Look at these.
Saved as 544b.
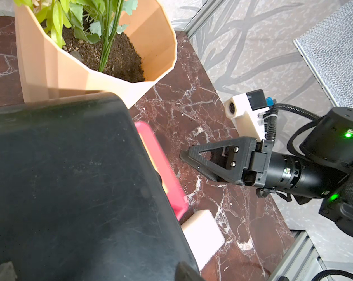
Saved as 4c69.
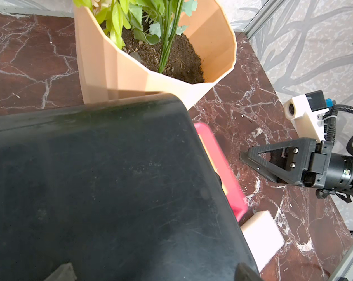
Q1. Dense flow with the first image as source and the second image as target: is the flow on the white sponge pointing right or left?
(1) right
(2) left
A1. 1

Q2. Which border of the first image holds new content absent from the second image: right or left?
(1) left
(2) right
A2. 2

